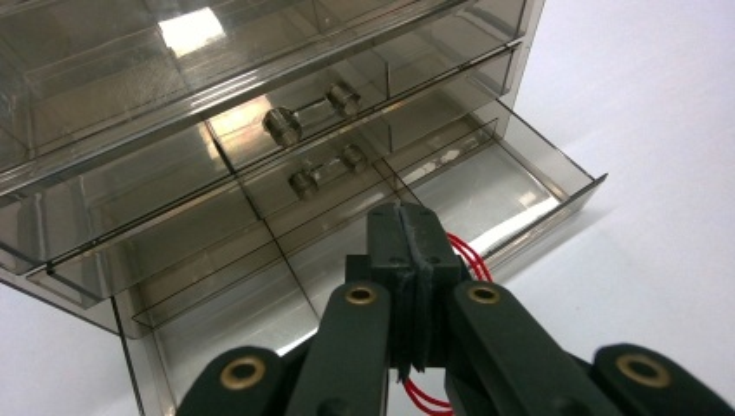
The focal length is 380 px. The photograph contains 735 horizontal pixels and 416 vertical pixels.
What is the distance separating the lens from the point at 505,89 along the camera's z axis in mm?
202

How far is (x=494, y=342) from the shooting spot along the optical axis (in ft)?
0.19

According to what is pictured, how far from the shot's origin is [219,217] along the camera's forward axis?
15.8cm

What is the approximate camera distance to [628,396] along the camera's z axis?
0.05 metres

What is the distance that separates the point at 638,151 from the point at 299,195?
0.20 meters

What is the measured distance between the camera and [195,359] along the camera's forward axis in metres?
0.18

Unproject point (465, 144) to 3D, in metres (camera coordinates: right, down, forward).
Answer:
(0.061, -0.040, 0.234)

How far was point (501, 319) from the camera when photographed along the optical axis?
6.4cm

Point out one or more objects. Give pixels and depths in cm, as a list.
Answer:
- drawer box [260, 111]: 13.3 cm

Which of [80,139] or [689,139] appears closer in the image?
[80,139]

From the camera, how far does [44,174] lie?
0.11 meters

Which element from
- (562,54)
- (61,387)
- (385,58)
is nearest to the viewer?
(385,58)

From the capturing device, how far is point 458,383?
7.2 cm

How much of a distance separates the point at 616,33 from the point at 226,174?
315mm

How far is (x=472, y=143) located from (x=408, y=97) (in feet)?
0.27

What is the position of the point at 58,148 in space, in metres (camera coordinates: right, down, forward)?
(-0.096, -0.019, 0.115)

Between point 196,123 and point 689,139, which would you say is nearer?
point 196,123

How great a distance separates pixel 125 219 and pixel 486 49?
166 mm
